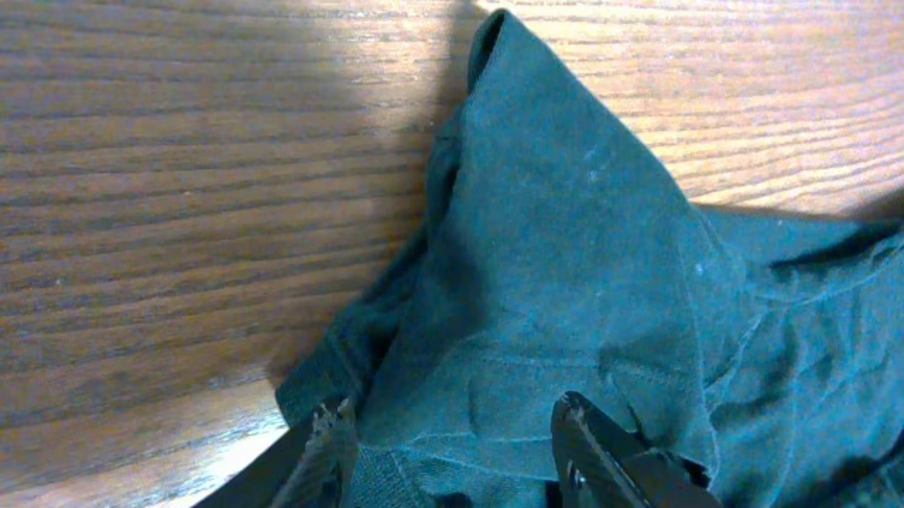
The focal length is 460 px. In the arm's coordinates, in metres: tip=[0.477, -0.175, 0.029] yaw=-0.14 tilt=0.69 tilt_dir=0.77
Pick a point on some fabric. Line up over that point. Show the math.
Fabric: at (711, 316)
Where the gripper would land: (409, 393)
Error right in the image: about 0.123 m
Error up in the image: about 0.017 m
Image right, in the arm's axes = (cos(yaw), sin(yaw)) = (cos(-0.14), sin(-0.14)) = (0.990, -0.140)
Image up, in the arm's axes = (-sin(yaw), cos(yaw)) = (0.140, 0.990)
Move = error right * image right + error up * image up = 0.123 * (0.990, -0.140) + 0.017 * (0.140, 0.990) = (0.124, 0.000) m
New position = tip + move = (0.477, -0.175) + (0.124, 0.000) = (0.601, -0.175) m
Distance to move = sqrt(0.124^2 + 0.000^2) = 0.124 m
Lined up before the move (within 0.02 m)? 0.124 >= 0.02, so no
